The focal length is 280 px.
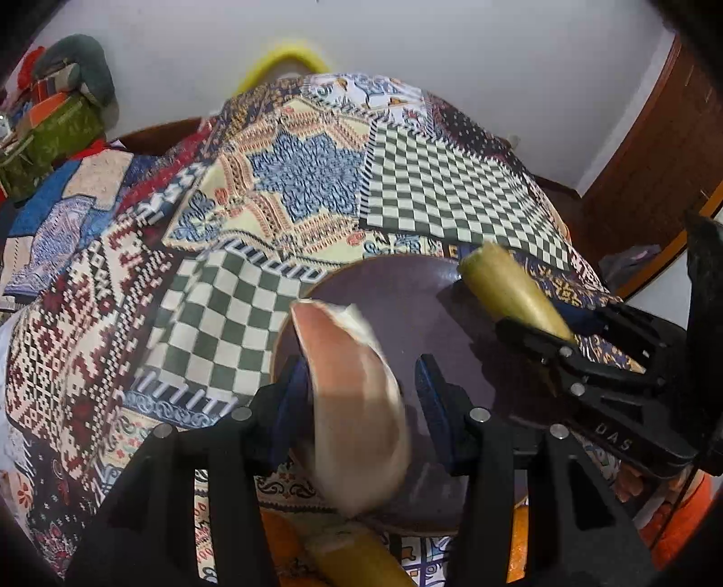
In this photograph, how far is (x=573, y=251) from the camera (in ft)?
0.975

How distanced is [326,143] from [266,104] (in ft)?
0.475

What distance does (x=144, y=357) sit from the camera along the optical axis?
0.123 m

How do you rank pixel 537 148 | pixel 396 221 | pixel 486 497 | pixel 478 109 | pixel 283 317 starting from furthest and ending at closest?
pixel 537 148, pixel 478 109, pixel 396 221, pixel 283 317, pixel 486 497

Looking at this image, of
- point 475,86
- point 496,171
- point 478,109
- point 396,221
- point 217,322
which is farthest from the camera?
point 478,109

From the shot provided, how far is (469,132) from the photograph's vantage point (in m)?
0.384

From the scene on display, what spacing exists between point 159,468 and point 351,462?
2.99 inches

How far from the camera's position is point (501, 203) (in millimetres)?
300

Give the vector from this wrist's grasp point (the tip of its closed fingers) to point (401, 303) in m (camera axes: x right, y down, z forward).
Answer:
(0.027, -0.026, 0.061)

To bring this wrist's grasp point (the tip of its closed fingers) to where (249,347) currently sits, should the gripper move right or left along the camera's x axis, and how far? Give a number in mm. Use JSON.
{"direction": "left", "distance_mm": 69}

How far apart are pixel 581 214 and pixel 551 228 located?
77.58 inches

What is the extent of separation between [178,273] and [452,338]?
0.198 m

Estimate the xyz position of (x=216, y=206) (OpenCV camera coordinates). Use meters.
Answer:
(-0.130, -0.075, 0.215)

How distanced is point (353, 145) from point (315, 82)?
0.148m

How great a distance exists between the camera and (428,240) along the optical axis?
242 mm

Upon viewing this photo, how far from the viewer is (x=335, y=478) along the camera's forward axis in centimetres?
9.7

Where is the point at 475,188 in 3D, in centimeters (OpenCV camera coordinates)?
(13.9, -12.7, 30.7)

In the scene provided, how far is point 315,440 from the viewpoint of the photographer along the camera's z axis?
107 millimetres

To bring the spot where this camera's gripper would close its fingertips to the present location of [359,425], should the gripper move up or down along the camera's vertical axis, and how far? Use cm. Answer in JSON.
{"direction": "down", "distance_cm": 2.3}

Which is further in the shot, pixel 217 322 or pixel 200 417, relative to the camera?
pixel 217 322

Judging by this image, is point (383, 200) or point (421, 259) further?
point (383, 200)

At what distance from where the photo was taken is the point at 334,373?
122 mm

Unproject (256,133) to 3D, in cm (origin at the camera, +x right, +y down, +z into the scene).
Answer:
(-11.0, -16.4, 24.3)

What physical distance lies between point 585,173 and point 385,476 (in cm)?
241.9

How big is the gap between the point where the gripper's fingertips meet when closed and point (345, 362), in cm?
0.8

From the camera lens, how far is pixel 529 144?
131.9 cm

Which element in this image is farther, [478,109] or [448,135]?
[478,109]
